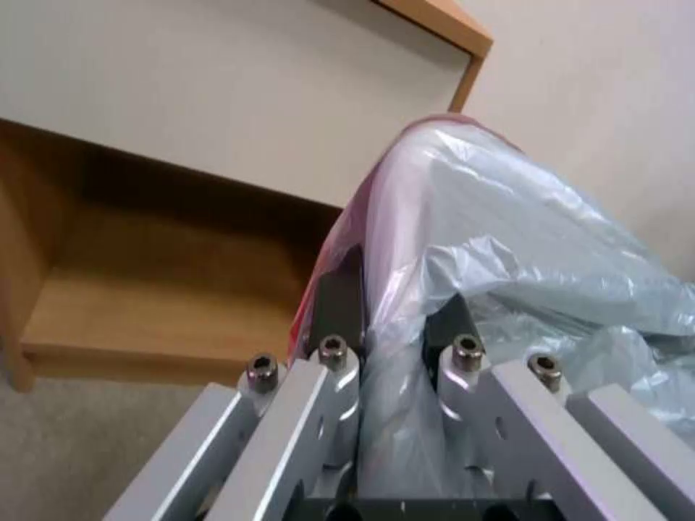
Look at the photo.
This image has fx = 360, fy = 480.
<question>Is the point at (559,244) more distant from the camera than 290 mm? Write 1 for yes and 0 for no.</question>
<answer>0</answer>
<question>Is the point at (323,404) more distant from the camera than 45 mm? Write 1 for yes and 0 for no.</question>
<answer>1</answer>
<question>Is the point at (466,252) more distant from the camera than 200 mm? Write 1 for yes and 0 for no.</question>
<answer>0</answer>
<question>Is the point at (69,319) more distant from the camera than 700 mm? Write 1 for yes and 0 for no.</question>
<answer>0</answer>
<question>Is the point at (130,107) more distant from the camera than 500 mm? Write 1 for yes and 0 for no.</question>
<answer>0</answer>
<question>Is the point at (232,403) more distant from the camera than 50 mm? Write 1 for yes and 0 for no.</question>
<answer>1</answer>
